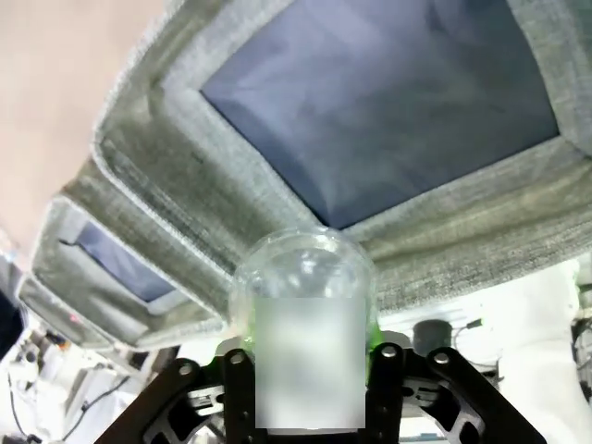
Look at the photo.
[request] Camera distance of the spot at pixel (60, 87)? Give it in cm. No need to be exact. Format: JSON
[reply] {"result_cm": 26}
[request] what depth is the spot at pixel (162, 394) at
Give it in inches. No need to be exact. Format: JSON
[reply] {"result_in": 3}
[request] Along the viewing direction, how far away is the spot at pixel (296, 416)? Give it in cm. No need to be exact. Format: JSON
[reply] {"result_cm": 9}
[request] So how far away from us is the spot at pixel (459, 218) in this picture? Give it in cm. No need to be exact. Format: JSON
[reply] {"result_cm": 23}
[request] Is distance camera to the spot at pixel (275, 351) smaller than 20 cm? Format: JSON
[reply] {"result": true}
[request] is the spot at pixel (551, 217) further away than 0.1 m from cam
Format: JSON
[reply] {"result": true}
